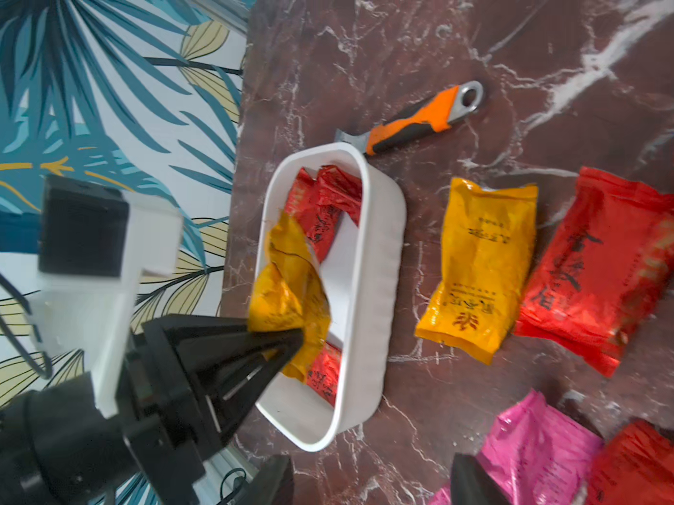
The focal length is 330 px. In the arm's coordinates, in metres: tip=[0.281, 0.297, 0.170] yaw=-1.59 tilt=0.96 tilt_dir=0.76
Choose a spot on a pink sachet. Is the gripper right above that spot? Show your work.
Pink sachet: at (539, 451)
Spot straight below the gripper: (525, 412)
Error right in the picture ≈ 0.001 m
Error up in the picture ≈ -0.021 m
Picture right, in the arm's axes = (cos(yaw), sin(yaw)) = (cos(-1.59), sin(-1.59)) = (-0.019, -1.000)
Picture up, in the arm's axes = (-sin(yaw), cos(yaw)) = (1.000, -0.019)
Move = error right × picture right + error up × picture up = 0.001 × (-0.019, -1.000) + (-0.021) × (1.000, -0.019) = (-0.021, -0.001) m
Goal = tip + move = (0.281, 0.297) + (-0.021, -0.001) = (0.260, 0.296) m
Distance to move = √((-0.021)² + (-0.001)²) = 0.021 m
Lined up (within 0.02 m)? 0.021 ≥ 0.02, so no
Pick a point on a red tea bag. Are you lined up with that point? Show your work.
Red tea bag: at (594, 288)
Spot straight below the gripper: (525, 412)
Error right in the picture ≈ 0.036 m
Error up in the picture ≈ 0.062 m
Picture right, in the arm's axes = (cos(yaw), sin(yaw)) = (cos(-1.59), sin(-1.59)) = (-0.019, -1.000)
Picture up, in the arm's axes = (-sin(yaw), cos(yaw)) = (1.000, -0.019)
Move = error right × picture right + error up × picture up = 0.036 × (-0.019, -1.000) + 0.062 × (1.000, -0.019) = (0.061, -0.037) m
Goal = tip + move = (0.281, 0.297) + (0.061, -0.037) = (0.342, 0.260) m
Distance to move = √(0.061² + (-0.037)²) = 0.071 m
Lined up (within 0.02 m)? 0.071 ≥ 0.02, so no
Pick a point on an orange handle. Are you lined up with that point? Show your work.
Orange handle: at (423, 119)
Spot straight below the gripper: (525, 412)
Error right in the picture ≈ -0.074 m
Error up in the picture ≈ 0.208 m
Picture right, in the arm's axes = (cos(yaw), sin(yaw)) = (cos(-1.59), sin(-1.59)) = (-0.019, -1.000)
Picture up, in the arm's axes = (-sin(yaw), cos(yaw)) = (1.000, -0.019)
Move = error right × picture right + error up × picture up = -0.074 × (-0.019, -1.000) + 0.208 × (1.000, -0.019) = (0.209, 0.070) m
Goal = tip + move = (0.281, 0.297) + (0.209, 0.070) = (0.490, 0.367) m
Distance to move = √(0.209² + 0.070²) = 0.220 m
Lined up (within 0.02 m)? 0.220 ≥ 0.02, so no
